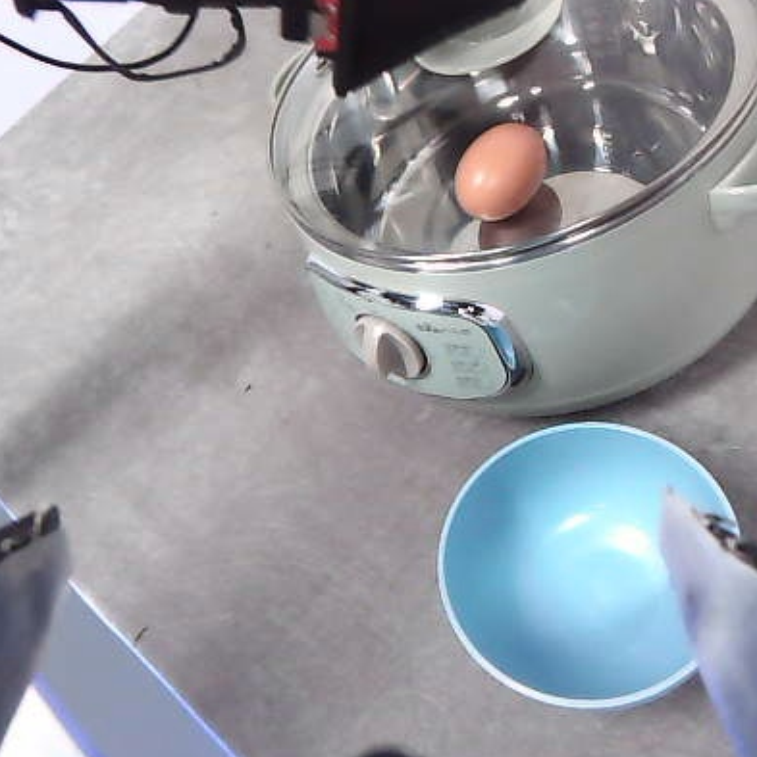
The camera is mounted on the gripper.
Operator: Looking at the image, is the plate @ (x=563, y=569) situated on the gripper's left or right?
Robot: right
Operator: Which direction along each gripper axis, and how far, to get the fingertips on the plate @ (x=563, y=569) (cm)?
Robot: right by 8.6 centimeters, then down by 15.7 centimeters, then forward by 21.6 centimeters
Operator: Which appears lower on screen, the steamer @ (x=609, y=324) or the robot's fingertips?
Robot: the robot's fingertips
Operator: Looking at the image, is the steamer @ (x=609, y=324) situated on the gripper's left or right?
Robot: right
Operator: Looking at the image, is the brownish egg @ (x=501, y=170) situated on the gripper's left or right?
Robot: right
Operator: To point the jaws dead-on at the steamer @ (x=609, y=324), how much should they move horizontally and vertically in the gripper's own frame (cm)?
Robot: right by 10.1 centimeters, then down by 4.7 centimeters
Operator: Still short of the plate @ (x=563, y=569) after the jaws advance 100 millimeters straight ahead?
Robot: yes
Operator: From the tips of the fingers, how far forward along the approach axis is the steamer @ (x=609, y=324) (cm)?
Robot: 23.6 centimeters
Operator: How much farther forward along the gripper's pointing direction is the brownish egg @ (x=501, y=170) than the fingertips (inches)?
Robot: 13.4 inches
